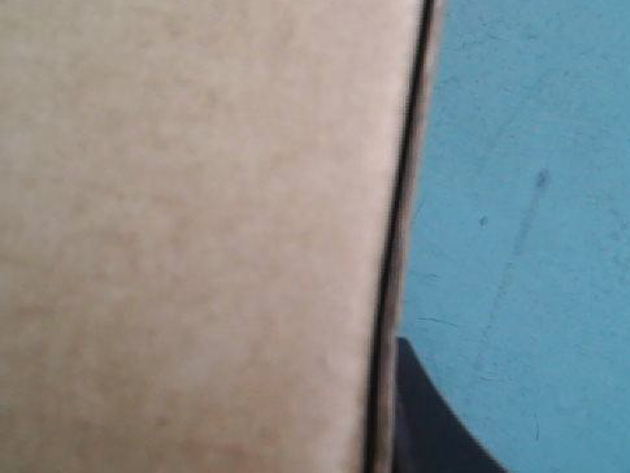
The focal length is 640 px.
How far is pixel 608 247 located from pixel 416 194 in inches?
3.89

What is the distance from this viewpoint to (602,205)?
314 mm

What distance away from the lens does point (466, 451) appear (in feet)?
0.272

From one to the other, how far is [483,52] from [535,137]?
0.051m

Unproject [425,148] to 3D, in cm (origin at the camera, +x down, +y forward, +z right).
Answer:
(-4.4, 31.8, 5.5)

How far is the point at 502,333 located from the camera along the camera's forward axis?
306 millimetres

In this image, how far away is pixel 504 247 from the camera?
1.020 ft

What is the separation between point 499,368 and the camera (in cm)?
30.4

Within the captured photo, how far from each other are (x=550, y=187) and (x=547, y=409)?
0.108 metres

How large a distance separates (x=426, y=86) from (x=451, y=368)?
0.139m

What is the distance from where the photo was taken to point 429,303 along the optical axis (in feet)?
1.009

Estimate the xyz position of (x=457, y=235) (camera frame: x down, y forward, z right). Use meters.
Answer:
(0.000, 0.312, 0.070)

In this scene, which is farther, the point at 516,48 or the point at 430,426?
the point at 516,48

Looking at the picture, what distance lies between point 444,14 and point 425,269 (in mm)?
132

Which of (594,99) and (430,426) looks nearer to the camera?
(430,426)

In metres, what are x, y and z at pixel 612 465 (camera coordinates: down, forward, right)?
(0.108, 0.299, 0.140)

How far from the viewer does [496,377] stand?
0.304 meters

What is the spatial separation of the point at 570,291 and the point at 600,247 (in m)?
0.027

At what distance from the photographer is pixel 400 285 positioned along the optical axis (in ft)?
0.997

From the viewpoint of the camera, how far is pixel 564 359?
0.305 metres
